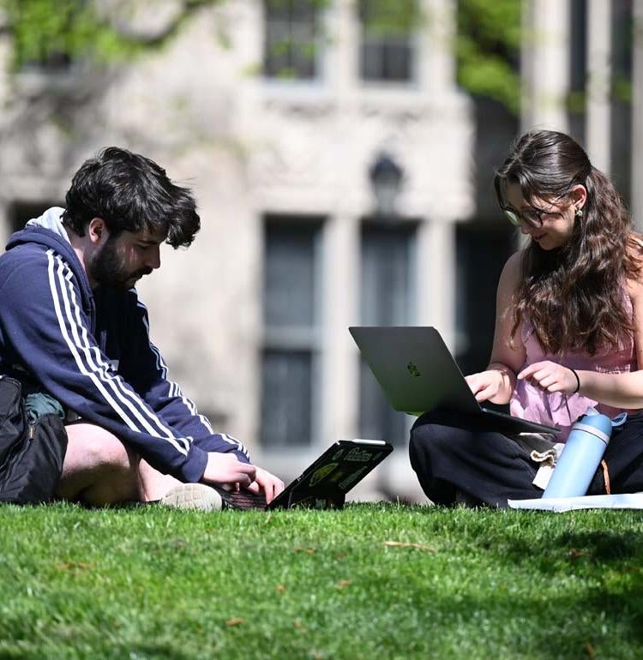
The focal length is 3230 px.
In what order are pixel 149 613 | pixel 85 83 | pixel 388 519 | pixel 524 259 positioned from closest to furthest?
pixel 149 613
pixel 388 519
pixel 524 259
pixel 85 83

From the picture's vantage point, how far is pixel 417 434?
1223 centimetres

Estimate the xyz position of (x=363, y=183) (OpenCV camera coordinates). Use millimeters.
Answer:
(452, -1587, 35125)

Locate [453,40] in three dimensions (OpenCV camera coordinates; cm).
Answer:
(139, -303, 3387)

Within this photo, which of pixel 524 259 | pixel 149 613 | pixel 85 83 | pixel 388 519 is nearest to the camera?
pixel 149 613

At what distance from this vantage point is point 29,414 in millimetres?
11797

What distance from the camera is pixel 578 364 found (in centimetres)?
1246

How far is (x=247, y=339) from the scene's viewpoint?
34.7m

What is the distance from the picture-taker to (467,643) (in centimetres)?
829

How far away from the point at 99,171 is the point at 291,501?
1.55m

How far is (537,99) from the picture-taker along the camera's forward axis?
3400 cm

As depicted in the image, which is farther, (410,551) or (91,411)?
(91,411)

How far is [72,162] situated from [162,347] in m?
2.25

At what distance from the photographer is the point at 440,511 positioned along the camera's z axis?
1141 centimetres

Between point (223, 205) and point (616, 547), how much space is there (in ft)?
82.5

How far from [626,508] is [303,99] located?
2406 centimetres

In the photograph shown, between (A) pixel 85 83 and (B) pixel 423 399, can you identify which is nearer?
(B) pixel 423 399

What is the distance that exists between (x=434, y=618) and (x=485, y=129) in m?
27.5

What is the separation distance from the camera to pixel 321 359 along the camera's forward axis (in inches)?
1379

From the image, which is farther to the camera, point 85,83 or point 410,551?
point 85,83

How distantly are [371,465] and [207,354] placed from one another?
22.6 m

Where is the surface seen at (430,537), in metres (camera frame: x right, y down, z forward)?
(0.35, 0.66, 10.29)

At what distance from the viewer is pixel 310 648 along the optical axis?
8.11 m
